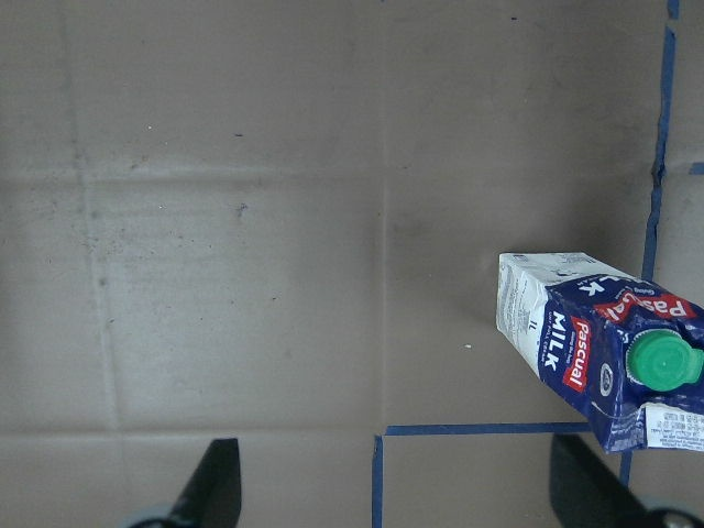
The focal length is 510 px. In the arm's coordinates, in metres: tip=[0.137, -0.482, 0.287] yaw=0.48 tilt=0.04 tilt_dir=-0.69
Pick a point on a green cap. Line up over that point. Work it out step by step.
Green cap: pixel (661, 360)
Going straight down, the gripper lands at: (365, 286)
Offset right in the picture ≈ 0.147 m
Offset up in the picture ≈ -0.008 m
Picture right, in the arm's axes = (cos(yaw), sin(yaw)) = (cos(0.48), sin(0.48)) = (0.887, 0.462)
Picture up, in the arm's axes = (-sin(yaw), cos(yaw)) = (-0.462, 0.887)
Move = offset right × picture right + offset up × picture up = 0.147 × (0.887, 0.462) + (-0.008) × (-0.462, 0.887) = (0.134, 0.061) m
Goal = tip + move = (0.137, -0.482) + (0.134, 0.061) = (0.271, -0.421) m
Distance to move = √(0.134² + 0.061²) = 0.147 m
Already lined up (within 0.02 m)? 0.147 ≥ 0.02, so no
